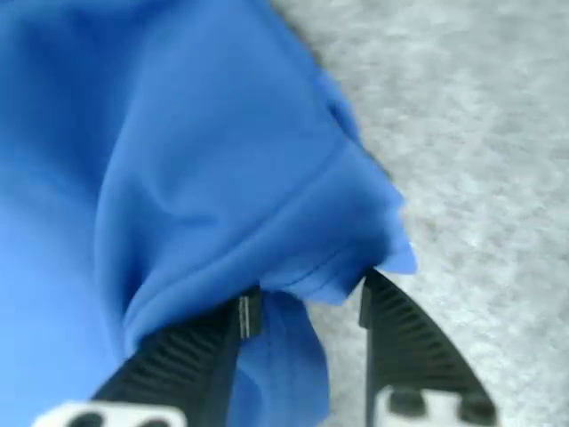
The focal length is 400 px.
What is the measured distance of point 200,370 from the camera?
3.60 inches

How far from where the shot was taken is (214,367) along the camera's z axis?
9.3 centimetres

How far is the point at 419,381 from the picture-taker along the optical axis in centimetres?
8.4

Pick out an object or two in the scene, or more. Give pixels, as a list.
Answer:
- blue shirt [178,178]

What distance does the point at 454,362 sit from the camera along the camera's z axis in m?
0.09

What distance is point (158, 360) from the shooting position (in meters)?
0.09

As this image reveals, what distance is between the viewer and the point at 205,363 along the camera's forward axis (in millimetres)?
93

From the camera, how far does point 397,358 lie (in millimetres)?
90

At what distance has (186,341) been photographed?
9.9 cm
